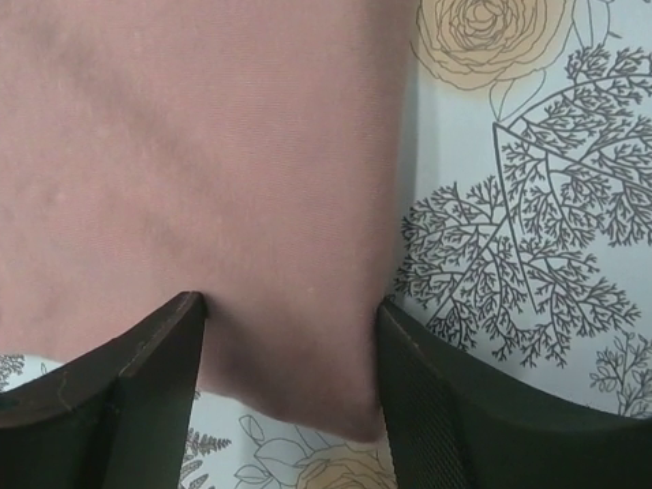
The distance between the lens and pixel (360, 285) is 14.3 cm.
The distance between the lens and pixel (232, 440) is 17.3 cm.
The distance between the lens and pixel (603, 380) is 13.8 cm.
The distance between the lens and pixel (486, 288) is 14.5 cm.
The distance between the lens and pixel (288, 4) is 13.6 cm.
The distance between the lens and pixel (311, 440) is 16.4 cm.
